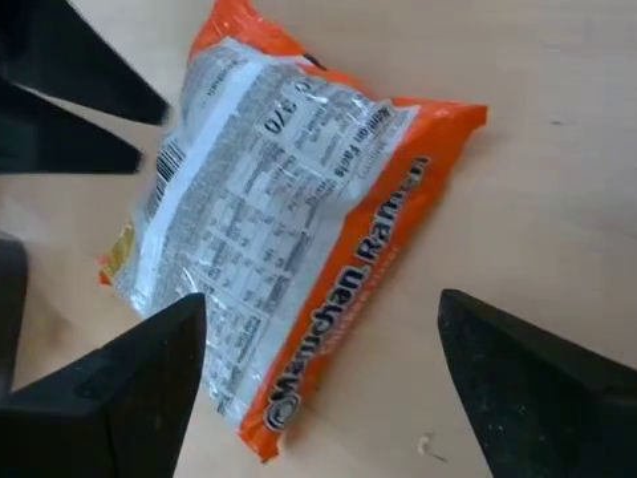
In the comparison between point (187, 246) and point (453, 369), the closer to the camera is point (453, 369).
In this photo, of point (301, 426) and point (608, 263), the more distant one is point (301, 426).
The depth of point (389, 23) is 158mm.
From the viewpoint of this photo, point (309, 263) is 137mm away.
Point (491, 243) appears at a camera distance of 135mm.
